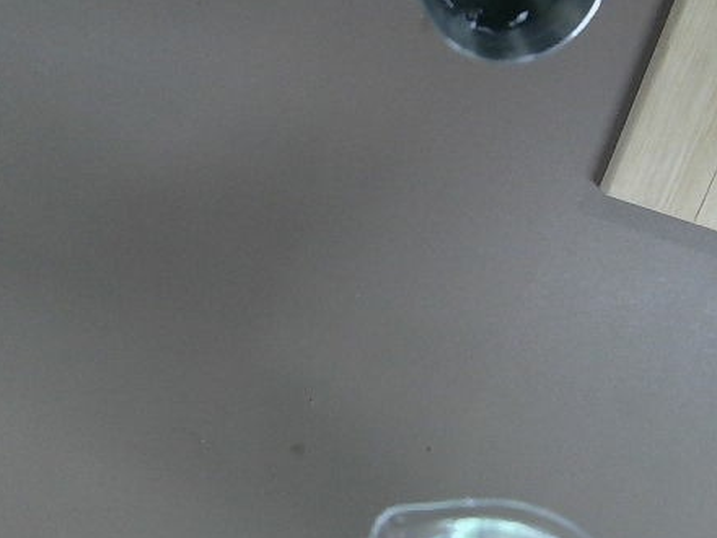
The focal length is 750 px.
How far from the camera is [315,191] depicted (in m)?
0.50

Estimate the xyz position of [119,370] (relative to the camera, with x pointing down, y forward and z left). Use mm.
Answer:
(72, 549, 168)

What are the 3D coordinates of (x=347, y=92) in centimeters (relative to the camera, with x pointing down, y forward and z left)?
(-11.4, 48.3, 0.7)

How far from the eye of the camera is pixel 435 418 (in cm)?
55.4

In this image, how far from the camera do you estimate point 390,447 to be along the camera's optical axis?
0.56 m

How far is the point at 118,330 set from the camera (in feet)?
1.77

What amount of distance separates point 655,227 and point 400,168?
180 mm

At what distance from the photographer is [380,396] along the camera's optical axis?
0.55m

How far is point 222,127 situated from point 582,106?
235mm

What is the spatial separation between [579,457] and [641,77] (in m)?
0.28

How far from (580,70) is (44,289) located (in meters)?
0.39

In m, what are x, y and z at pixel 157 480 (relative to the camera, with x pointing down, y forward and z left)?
(0.156, 0.577, 0.149)

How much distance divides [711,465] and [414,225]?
0.29m

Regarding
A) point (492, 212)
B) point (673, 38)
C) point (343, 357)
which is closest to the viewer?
point (673, 38)

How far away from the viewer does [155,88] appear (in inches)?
19.16

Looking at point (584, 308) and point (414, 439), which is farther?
point (414, 439)

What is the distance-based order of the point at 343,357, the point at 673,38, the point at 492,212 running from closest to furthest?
the point at 673,38 < the point at 492,212 < the point at 343,357

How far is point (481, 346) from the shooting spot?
535 millimetres

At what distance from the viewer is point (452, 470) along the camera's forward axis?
567mm

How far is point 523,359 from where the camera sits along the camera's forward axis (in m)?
0.54

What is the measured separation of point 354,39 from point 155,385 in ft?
0.92

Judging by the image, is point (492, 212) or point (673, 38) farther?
point (492, 212)

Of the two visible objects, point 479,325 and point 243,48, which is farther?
point 479,325
